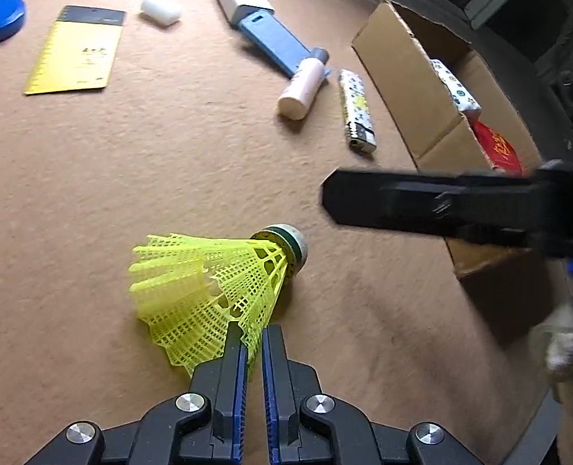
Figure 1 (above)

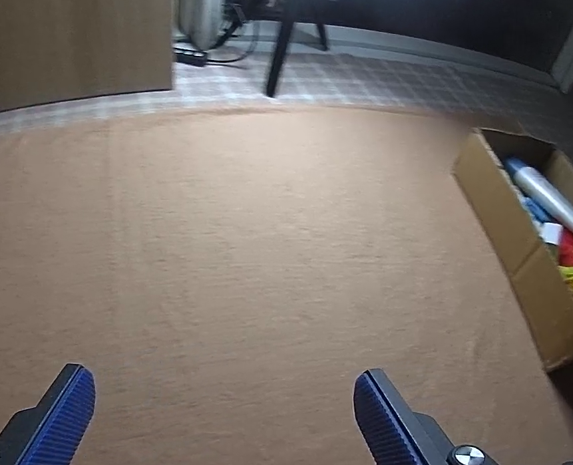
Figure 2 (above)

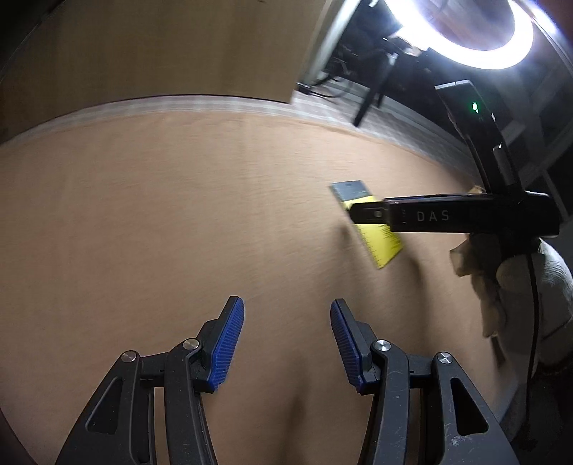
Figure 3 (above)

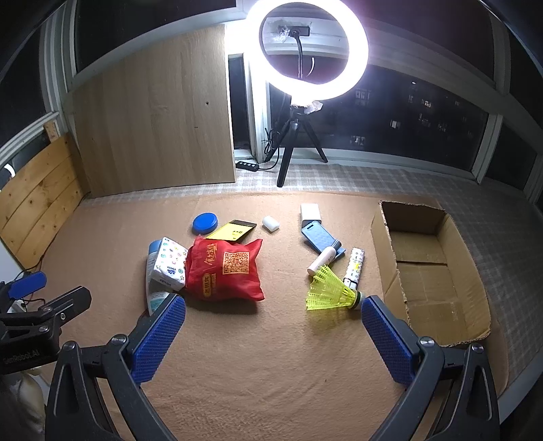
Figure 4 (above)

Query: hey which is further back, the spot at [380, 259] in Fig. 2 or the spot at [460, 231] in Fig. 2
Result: the spot at [460, 231] in Fig. 2
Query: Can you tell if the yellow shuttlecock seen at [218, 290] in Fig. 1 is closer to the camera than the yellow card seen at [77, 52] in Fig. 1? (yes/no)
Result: yes
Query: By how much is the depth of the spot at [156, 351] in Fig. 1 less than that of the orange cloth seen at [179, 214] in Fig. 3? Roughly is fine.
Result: 3 cm
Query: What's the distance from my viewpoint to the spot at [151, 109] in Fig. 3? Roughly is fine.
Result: 22 cm
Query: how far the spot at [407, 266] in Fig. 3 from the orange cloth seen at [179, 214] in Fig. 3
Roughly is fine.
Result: 25 cm
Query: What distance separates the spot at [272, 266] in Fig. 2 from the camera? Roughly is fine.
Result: 34 cm
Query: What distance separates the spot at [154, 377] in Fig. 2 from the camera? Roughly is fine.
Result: 26 cm
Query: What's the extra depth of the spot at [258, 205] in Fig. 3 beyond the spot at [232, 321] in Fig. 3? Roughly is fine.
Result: 10 cm
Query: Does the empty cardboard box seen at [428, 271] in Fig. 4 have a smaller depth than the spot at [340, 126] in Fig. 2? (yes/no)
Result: yes
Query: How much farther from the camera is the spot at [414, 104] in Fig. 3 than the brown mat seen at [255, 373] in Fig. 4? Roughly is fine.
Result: 27 cm
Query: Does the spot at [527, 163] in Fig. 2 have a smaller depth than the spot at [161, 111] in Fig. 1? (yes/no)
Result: no
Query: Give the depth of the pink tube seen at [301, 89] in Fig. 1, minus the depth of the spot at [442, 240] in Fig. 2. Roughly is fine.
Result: -17 cm
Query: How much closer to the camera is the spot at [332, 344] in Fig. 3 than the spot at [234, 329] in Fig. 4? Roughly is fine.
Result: 9 cm
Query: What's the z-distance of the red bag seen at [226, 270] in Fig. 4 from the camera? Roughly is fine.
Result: 27 cm
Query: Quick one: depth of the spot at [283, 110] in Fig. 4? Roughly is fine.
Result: 49 cm
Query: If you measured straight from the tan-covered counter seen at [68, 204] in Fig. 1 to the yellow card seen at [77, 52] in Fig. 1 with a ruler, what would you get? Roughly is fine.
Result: 12 cm
